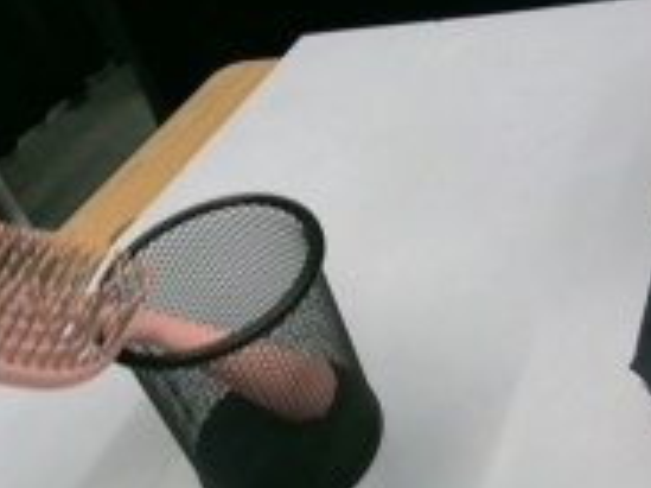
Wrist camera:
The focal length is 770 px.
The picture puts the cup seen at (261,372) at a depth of 25.5 centimetres.
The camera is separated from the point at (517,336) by 34.2 centimetres.
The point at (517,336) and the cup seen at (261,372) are 13.5 centimetres apart.
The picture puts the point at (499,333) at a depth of 34.6 centimetres.
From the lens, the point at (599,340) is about 32.8 centimetres away.
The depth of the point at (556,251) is 37.8 centimetres.
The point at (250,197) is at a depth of 30.2 centimetres.
